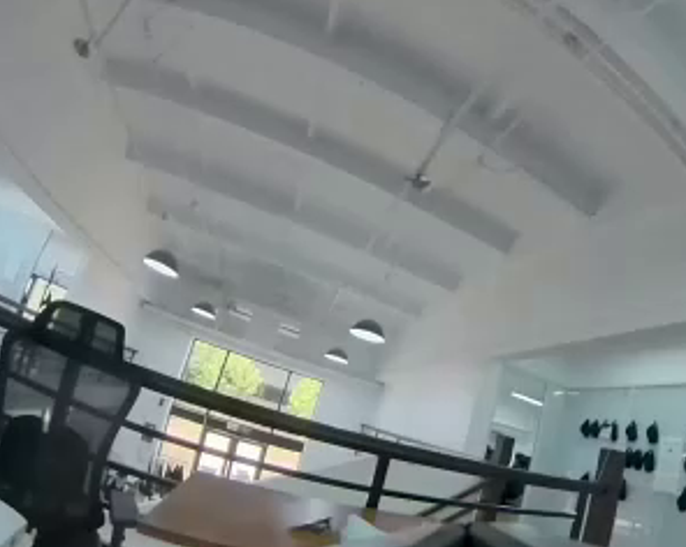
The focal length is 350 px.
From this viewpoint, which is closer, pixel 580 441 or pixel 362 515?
pixel 362 515

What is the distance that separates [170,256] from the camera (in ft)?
16.749

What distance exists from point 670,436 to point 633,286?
2.294 m

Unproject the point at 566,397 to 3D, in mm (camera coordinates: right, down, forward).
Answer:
(3459, 1891, 4453)

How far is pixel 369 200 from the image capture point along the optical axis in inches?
188.08

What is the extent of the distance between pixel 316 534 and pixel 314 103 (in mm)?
3813

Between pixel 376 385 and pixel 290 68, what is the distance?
5.935m

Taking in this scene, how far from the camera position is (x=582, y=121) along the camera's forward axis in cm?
239.4

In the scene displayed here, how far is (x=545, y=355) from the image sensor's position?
10.025ft

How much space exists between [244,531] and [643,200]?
138.17 inches

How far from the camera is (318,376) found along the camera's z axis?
738.4 cm

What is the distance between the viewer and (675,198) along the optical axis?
1992 mm

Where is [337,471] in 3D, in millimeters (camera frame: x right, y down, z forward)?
(-130, 1669, 2738)

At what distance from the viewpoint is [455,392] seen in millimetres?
4735

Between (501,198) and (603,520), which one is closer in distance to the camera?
(603,520)

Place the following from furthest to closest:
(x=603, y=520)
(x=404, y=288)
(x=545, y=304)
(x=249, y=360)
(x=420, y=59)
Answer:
1. (x=249, y=360)
2. (x=404, y=288)
3. (x=545, y=304)
4. (x=420, y=59)
5. (x=603, y=520)

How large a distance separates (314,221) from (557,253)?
350.8cm

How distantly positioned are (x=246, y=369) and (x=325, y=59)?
6.179 metres

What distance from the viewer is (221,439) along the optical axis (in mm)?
7445

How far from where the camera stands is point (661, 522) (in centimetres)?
203.7

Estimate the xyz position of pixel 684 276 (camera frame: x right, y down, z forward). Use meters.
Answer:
(2.262, -0.106, 1.651)

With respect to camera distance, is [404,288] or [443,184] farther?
[404,288]

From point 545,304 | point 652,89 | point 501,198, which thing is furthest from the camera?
point 501,198
